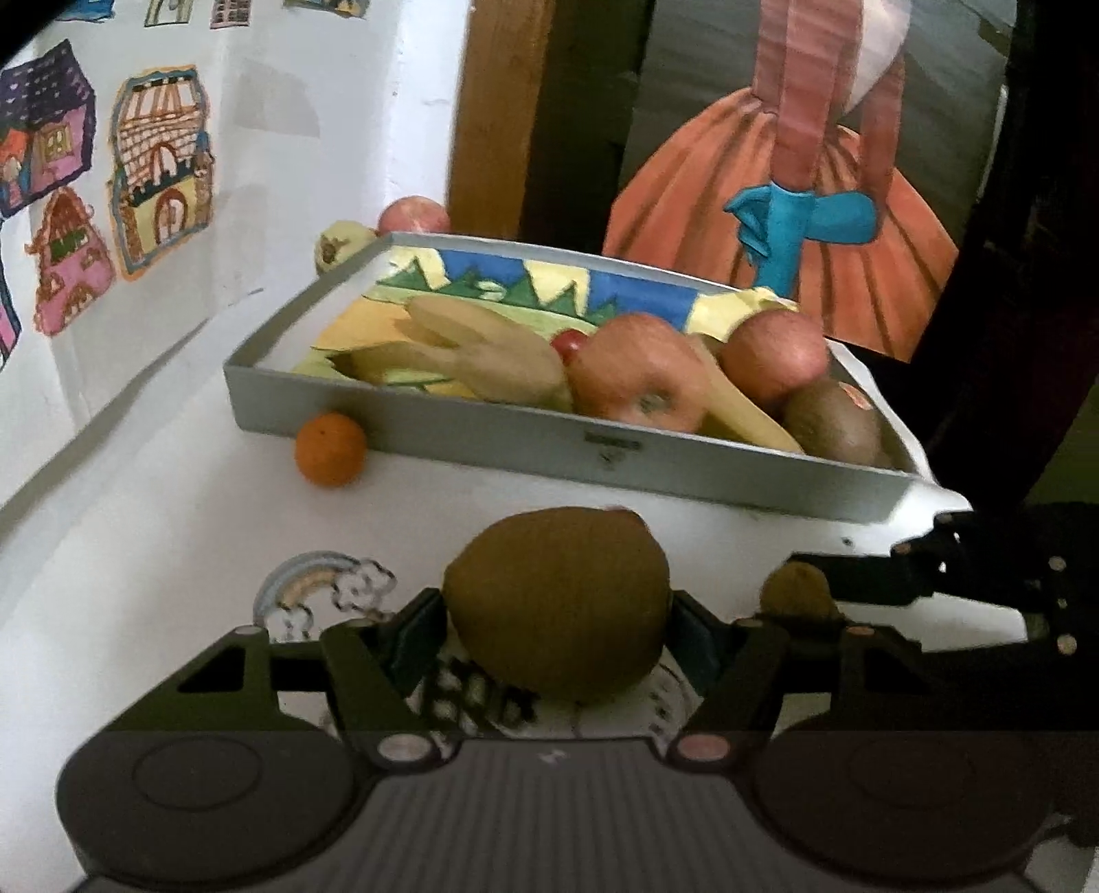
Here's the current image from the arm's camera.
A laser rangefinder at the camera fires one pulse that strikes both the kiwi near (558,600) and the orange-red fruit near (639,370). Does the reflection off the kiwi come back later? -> no
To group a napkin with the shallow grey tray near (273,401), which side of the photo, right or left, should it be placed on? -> left
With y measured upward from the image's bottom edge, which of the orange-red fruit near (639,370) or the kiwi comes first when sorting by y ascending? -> the kiwi
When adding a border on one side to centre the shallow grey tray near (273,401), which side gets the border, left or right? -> left
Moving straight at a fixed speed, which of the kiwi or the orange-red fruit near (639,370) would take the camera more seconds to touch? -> the orange-red fruit
